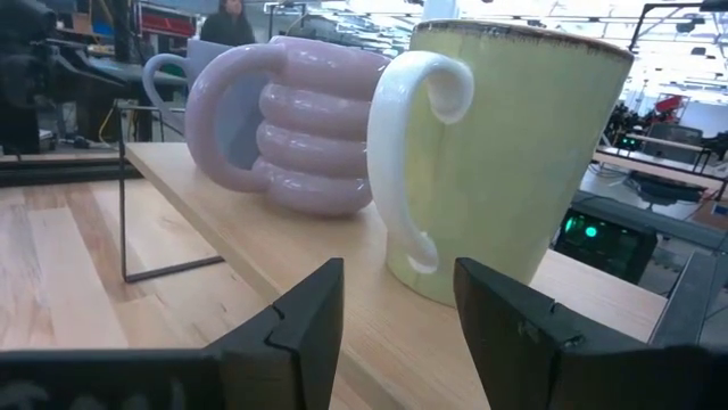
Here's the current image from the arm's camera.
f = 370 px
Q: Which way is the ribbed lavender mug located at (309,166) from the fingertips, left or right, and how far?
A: 4 cm left
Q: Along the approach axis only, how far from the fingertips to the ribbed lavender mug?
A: about 13 cm
